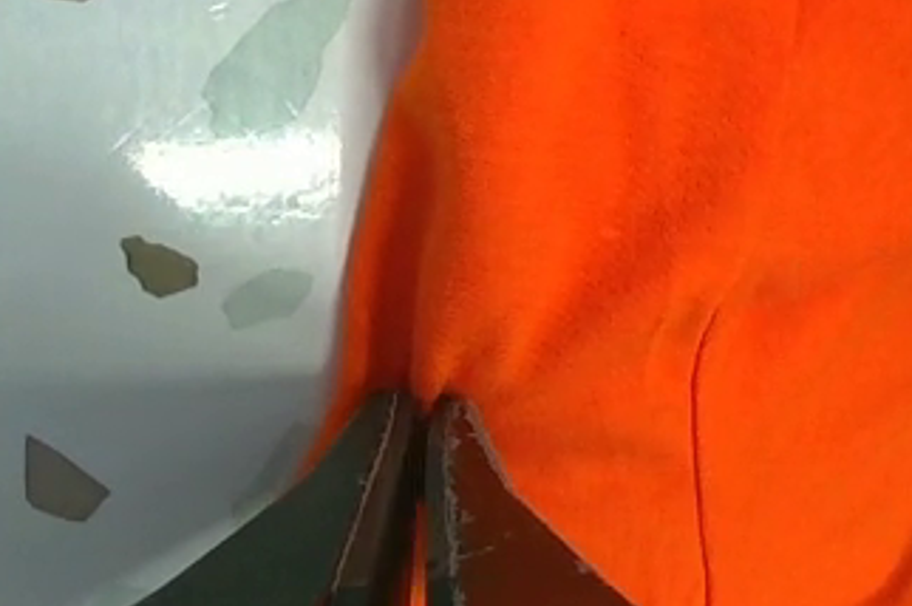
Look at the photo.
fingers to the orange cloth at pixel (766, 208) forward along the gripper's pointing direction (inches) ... 1
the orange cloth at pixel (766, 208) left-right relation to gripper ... right
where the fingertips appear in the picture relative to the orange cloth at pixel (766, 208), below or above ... below
